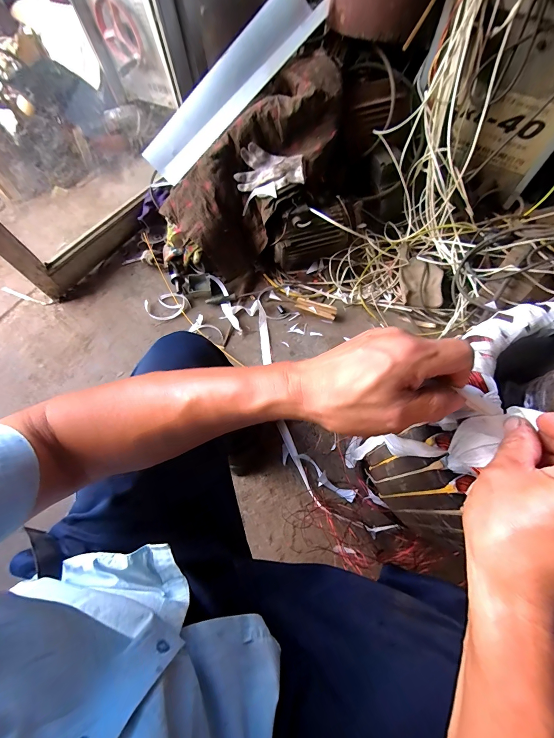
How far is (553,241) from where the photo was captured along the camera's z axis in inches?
30.93

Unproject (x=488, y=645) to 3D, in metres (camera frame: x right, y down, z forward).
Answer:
(0.117, 0.152, 0.172)

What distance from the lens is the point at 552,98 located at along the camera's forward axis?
0.743m

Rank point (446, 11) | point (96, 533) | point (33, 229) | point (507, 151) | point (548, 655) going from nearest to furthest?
point (548, 655) → point (96, 533) → point (446, 11) → point (507, 151) → point (33, 229)

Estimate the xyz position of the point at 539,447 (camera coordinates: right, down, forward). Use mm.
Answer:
(175, 52, 207)

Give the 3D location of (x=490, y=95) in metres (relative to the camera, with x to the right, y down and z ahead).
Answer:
(0.516, -0.664, 0.755)

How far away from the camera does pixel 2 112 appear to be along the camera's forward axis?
127.0cm

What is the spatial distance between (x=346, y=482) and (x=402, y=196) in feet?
2.929

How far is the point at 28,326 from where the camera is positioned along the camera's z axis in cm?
104.1

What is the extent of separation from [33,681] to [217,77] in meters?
1.159

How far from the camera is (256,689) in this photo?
32.3 cm

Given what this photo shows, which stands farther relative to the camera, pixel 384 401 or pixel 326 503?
pixel 326 503

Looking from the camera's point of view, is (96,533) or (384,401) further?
(96,533)

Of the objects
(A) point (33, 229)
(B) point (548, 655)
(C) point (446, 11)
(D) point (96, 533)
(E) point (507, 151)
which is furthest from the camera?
(A) point (33, 229)

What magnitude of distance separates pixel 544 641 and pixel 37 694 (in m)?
0.309

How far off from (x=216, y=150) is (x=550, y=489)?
0.987 meters

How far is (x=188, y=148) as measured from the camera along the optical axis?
2.873 feet

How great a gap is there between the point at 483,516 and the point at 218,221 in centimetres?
88.2

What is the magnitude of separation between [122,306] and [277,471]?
74.0 cm

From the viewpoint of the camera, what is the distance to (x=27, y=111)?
4.177ft

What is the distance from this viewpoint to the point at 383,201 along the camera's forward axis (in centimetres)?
99.7

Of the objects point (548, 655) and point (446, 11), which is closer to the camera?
point (548, 655)

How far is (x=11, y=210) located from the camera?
1.244 meters
